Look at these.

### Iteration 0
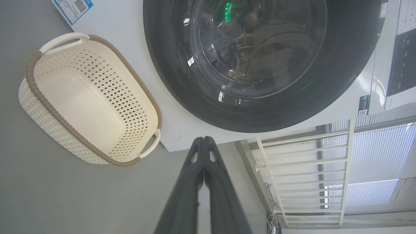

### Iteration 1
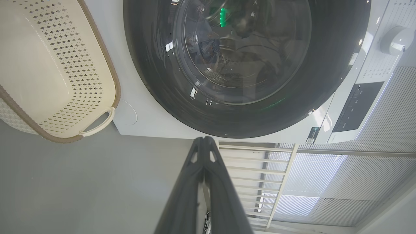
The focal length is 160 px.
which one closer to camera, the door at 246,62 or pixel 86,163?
The door at 246,62.
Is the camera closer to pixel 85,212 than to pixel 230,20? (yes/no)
No.
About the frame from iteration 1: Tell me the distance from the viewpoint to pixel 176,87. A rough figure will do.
16 inches.
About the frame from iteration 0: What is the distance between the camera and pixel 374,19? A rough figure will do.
10 inches.
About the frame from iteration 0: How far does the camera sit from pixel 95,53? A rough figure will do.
15 inches.
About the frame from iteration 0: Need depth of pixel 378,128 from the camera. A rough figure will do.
47 inches.
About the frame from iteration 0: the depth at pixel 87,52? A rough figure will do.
15 inches.
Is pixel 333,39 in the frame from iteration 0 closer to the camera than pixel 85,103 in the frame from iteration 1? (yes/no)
Yes.
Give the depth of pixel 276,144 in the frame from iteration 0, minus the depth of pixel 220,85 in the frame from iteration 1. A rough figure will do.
46 inches.
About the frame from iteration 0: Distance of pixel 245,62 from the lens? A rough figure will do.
16 inches.
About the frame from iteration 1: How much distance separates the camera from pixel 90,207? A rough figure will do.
19 inches.
